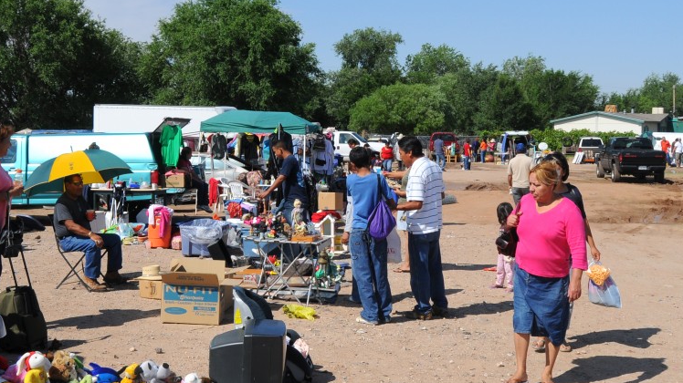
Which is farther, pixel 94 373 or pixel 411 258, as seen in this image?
pixel 411 258

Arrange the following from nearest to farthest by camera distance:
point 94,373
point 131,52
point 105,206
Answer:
point 94,373, point 105,206, point 131,52

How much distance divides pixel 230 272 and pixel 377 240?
3402mm

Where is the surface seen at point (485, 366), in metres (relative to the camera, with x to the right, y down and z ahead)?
(1.26, 1.53, 7.32)

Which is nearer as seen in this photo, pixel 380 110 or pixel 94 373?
pixel 94 373

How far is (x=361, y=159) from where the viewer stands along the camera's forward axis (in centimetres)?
848

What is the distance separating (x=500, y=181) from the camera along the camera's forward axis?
33439 millimetres

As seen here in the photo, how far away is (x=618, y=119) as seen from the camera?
6888 cm

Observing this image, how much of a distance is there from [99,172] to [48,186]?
656 cm

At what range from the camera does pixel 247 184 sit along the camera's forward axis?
18.7 meters

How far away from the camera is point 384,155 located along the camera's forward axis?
3226 cm

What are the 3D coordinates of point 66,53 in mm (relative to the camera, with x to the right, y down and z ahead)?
(-15090, -7572, 43546)

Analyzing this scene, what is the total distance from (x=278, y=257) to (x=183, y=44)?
146ft

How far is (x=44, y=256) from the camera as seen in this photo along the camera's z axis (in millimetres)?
12637

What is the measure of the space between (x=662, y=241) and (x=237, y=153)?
14.2 metres

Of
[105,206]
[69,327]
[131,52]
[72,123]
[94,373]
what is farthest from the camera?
[131,52]

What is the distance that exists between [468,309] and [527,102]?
69970 millimetres

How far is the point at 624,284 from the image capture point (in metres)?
11.4

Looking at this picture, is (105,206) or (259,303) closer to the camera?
(259,303)

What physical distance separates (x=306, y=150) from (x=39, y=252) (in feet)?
45.8

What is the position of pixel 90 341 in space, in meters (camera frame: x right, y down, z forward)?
(-2.36, 1.41, 7.64)

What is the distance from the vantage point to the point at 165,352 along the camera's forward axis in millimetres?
7343

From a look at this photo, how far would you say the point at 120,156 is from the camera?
18.0 m
